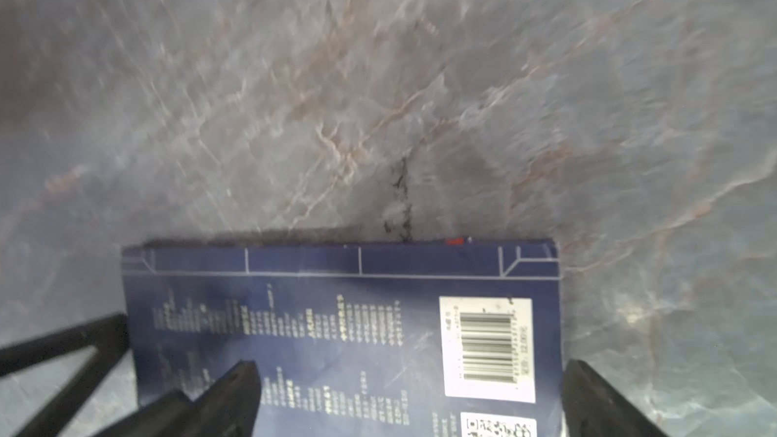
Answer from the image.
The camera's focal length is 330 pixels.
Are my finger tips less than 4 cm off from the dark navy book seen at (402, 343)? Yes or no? yes
